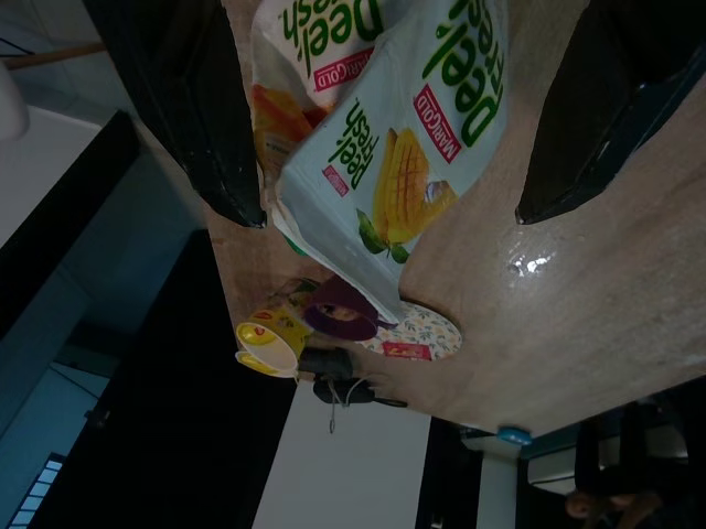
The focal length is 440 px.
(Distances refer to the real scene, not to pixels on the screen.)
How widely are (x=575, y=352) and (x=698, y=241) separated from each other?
0.242 meters

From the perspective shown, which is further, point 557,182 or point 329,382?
point 329,382

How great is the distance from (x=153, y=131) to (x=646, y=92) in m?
0.079

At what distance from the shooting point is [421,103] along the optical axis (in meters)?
0.162

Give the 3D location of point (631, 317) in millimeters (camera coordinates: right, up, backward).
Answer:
(297, -50, -462)

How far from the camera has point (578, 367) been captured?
587 millimetres

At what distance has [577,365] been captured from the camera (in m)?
0.582

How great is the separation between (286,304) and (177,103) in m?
0.467

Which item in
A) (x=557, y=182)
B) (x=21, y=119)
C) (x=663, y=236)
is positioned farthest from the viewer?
(x=21, y=119)

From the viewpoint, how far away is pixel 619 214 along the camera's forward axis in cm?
34.3

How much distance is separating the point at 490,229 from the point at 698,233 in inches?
6.20

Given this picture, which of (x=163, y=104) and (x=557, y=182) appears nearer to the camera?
(x=163, y=104)

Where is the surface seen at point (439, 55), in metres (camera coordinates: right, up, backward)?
(0.032, 0.080, -0.162)

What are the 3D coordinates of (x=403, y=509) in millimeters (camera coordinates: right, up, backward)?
(98, -467, -849)

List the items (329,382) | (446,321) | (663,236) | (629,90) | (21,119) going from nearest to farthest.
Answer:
(629,90) → (663,236) → (446,321) → (329,382) → (21,119)

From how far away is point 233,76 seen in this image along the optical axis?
0.085 meters

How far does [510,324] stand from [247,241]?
1.102 ft

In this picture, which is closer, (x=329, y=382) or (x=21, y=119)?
(x=329, y=382)

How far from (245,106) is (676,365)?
1.998 ft

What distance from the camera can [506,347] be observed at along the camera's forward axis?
58.9cm

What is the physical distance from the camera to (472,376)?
69.9cm

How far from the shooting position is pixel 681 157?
11.31 inches

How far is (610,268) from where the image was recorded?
1.320 ft
